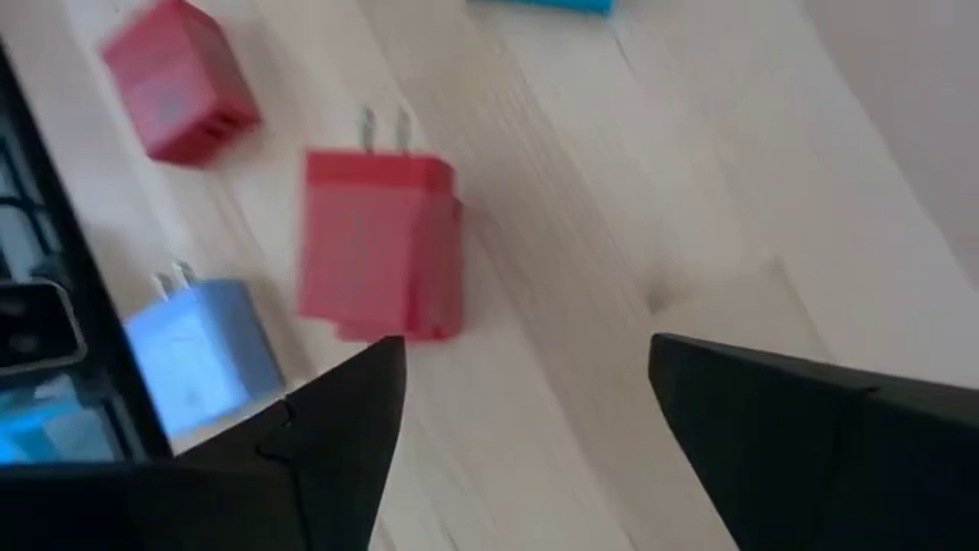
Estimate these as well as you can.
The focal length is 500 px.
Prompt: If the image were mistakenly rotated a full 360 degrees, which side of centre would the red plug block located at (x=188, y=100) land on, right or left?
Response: left

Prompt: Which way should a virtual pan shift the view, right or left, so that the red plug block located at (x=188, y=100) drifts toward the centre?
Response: left

